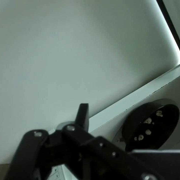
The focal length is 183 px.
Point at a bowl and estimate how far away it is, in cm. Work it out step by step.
Position in the image: (163, 127)
Opposite edges: (121, 127), (177, 122)
Size in the image = sqrt((177 - 121)^2 + (127 - 122)^2) = 56 px
True size: about 15.9 cm
Distance = focal length * true size / size in the image = 183 * 15.9 / 56 = 52.0 cm
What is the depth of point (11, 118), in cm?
37.3
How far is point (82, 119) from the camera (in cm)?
12.8
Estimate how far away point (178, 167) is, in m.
0.086
